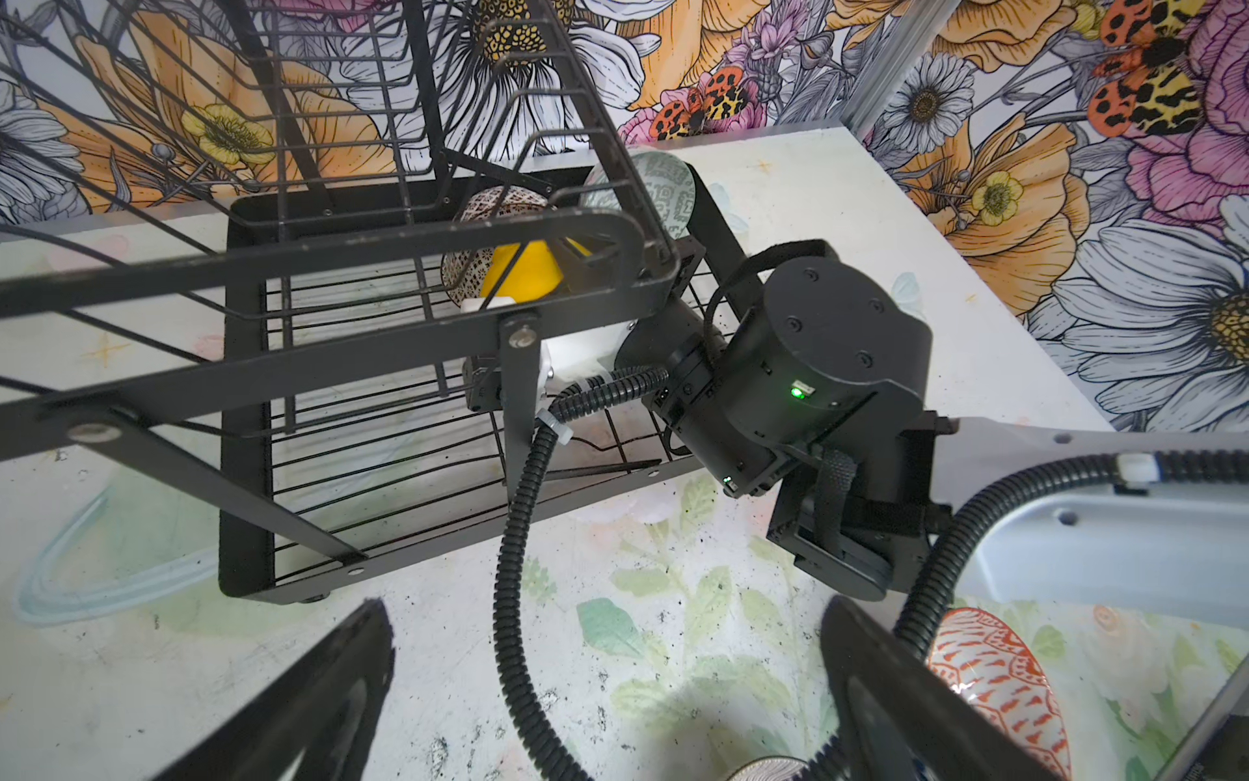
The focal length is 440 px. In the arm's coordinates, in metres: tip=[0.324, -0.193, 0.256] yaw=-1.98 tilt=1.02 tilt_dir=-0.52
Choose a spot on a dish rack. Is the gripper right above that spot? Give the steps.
Dish rack: at (366, 476)
Where the gripper would land: (544, 651)
Offset right in the image ≈ -0.138 m
Offset up in the image ≈ 0.106 m
Image right, in the arm's axes = (cos(yaw), sin(yaw)) = (cos(-1.98), sin(-1.98)) = (-0.398, -0.917)
Image up, in the arm's axes = (-sin(yaw), cos(yaw)) = (0.917, -0.398)
Move = offset right · image right + offset up · image up = -0.138 · (-0.398, -0.917) + 0.106 · (0.917, -0.398) = (0.152, 0.084) m
Goal = tip + move = (0.324, -0.193) + (0.152, 0.084) = (0.476, -0.109) m
Length of the move = √(0.152² + 0.084²) = 0.174 m
Lined up (within 0.02 m)? 0.174 ≥ 0.02, so no
